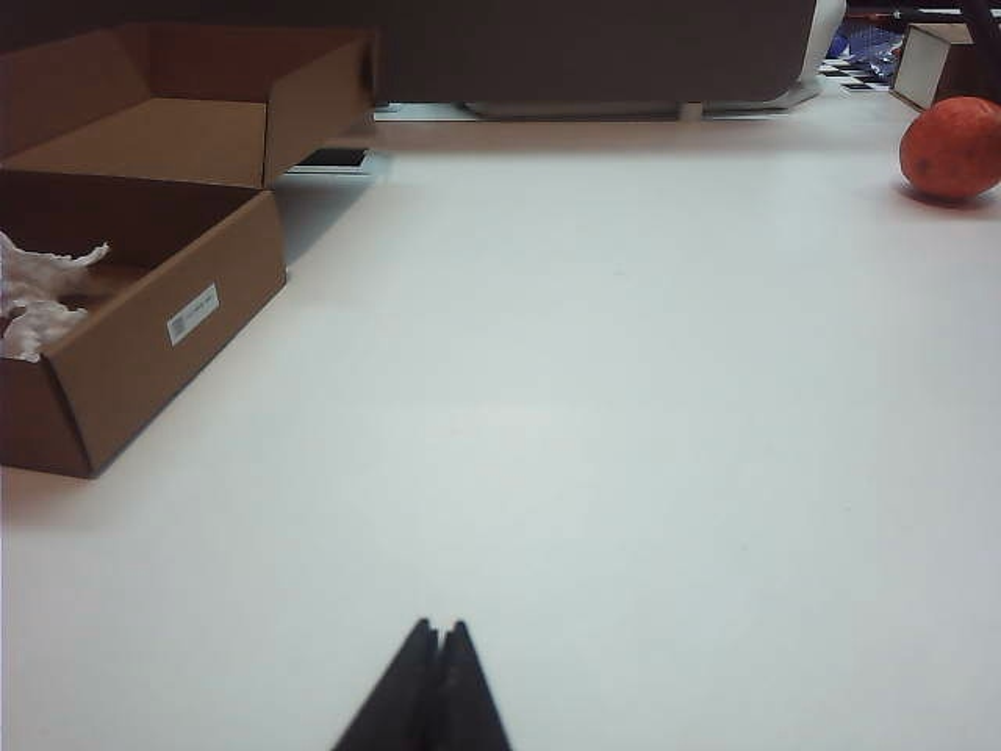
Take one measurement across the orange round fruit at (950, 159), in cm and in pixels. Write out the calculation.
Actual size ≈ 7.3 cm
Edges: (950, 99), (950, 199)
Apparent size = 199 - 99 = 100 px
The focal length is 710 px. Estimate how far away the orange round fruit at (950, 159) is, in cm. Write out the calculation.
Distance from the camera = focal length × actual size / apparent size = 710 × 7.3 / 100 = 51.8 cm
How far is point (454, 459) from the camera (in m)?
0.316
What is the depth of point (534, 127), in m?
0.721
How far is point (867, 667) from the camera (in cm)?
23.3
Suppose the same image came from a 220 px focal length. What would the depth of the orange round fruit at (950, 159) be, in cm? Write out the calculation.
Distance from the camera = focal length × actual size / apparent size = 220 × 7.3 / 100 = 16.1 cm
